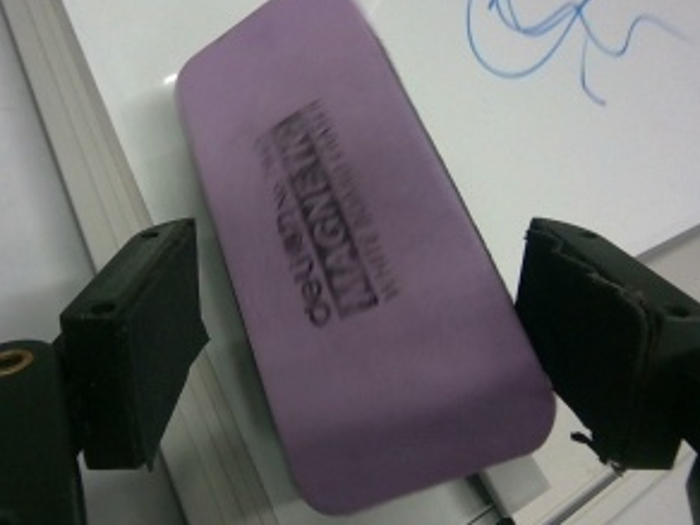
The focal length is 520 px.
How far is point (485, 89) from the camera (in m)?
0.204
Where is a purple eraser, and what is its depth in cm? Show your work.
Pixel: (355, 238)
Edges: (237, 294), (458, 195)
Apparent size = sqrt((458 - 237)^2 + (294 - 195)^2) = 242 px
Physical size ≈ 4.9 cm
Depth = focal length * physical size / apparent size = 520 * 4.9 / 242 = 10.5 cm
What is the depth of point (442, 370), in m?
0.086
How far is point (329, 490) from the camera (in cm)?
9.1
